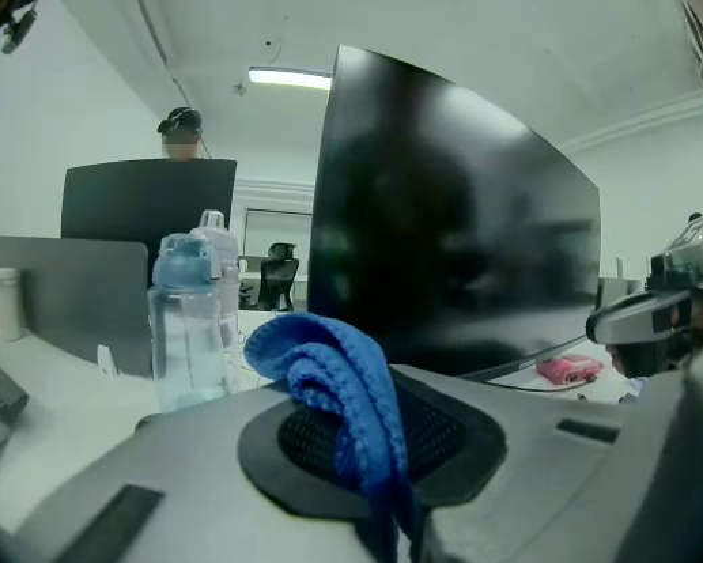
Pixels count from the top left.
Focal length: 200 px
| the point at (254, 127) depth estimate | 261.0 cm |
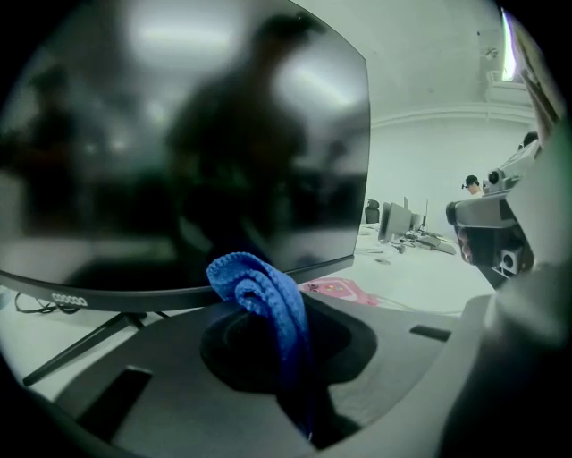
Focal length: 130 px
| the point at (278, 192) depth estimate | 11.1 cm |
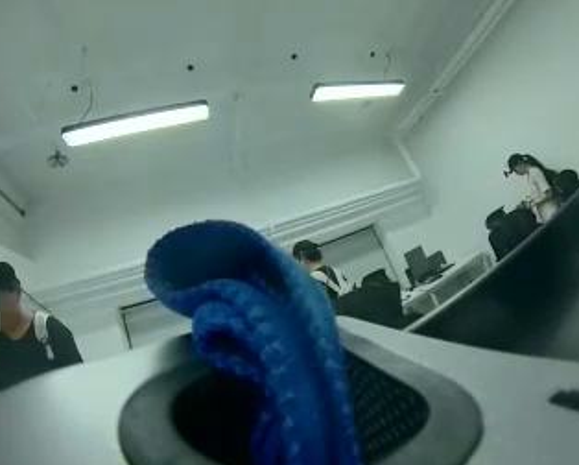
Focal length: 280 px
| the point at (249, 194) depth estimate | 340.0 cm |
